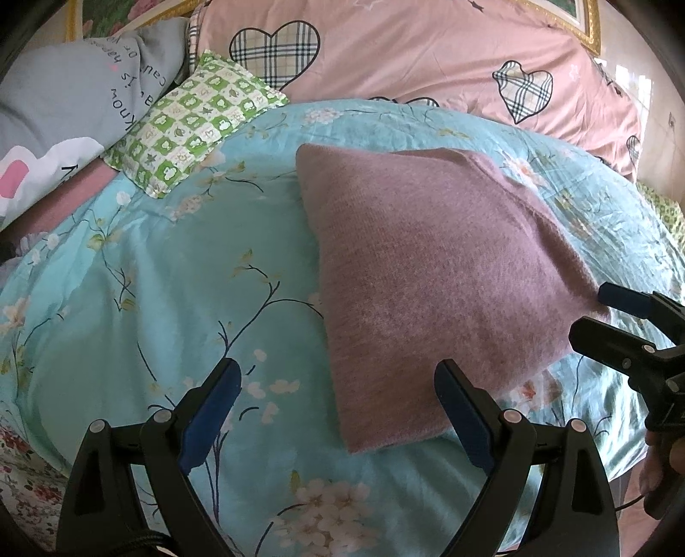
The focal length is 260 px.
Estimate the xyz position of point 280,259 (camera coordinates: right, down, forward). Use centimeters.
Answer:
(-5.0, -2.6, 22.7)

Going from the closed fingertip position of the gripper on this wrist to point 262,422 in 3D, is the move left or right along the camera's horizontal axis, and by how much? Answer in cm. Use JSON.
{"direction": "left", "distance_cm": 4.5}

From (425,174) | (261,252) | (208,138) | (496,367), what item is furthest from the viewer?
(208,138)

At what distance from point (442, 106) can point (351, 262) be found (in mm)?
565

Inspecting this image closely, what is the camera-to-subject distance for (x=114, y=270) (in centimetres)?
22.4

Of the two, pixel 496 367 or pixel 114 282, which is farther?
pixel 114 282

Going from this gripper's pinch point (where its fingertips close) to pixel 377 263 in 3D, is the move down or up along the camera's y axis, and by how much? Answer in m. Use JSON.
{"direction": "up", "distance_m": 0.049}

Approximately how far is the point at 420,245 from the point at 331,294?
0.06 m

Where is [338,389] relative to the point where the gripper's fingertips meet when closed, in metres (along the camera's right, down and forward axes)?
(0.001, 0.019, 0.004)

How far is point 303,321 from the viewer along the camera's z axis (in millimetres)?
184

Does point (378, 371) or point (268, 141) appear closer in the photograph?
point (378, 371)

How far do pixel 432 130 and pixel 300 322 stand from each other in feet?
1.38

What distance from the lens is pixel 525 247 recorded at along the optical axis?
15.4 cm

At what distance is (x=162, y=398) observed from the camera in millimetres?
136

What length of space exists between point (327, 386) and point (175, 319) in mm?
132

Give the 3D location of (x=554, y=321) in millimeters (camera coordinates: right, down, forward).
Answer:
(143, 21, 129)

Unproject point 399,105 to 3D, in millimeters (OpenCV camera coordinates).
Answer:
(131, -386, 451)

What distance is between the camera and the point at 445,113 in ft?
1.43

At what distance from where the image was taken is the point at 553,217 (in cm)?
17.6

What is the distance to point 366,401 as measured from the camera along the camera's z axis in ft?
0.40

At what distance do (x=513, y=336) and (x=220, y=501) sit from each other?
19.9cm

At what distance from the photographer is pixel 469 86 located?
0.41 meters

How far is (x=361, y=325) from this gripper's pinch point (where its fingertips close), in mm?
22

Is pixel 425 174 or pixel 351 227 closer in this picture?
pixel 351 227

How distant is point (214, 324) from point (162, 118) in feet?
1.45

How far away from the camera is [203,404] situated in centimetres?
7.5

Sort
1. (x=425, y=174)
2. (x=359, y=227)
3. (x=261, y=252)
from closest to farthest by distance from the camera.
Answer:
(x=359, y=227)
(x=425, y=174)
(x=261, y=252)
